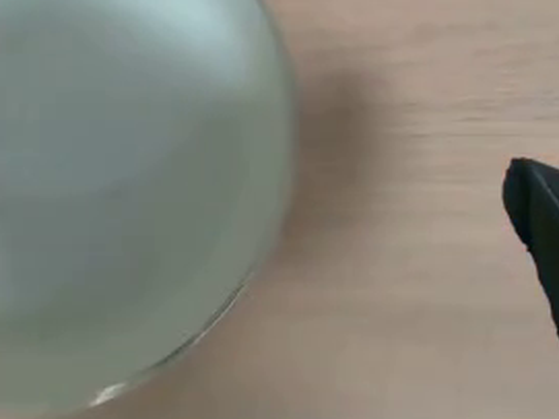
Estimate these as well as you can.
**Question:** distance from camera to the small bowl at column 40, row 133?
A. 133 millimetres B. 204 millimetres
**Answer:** B. 204 millimetres

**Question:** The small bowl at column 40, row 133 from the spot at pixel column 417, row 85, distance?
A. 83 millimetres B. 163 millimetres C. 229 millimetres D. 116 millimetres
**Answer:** D. 116 millimetres

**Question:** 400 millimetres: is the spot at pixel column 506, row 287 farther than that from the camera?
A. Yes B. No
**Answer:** B. No

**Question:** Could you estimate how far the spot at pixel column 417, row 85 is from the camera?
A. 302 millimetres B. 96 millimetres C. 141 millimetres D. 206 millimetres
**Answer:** D. 206 millimetres

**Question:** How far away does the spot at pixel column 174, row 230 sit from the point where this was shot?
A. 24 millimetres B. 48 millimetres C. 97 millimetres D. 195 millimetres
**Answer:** D. 195 millimetres

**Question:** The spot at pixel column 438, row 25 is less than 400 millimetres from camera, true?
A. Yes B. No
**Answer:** A. Yes

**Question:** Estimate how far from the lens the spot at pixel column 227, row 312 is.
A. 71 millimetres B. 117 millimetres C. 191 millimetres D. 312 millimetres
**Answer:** C. 191 millimetres

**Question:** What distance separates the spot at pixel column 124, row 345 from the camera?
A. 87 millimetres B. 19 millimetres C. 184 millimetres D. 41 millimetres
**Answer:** C. 184 millimetres

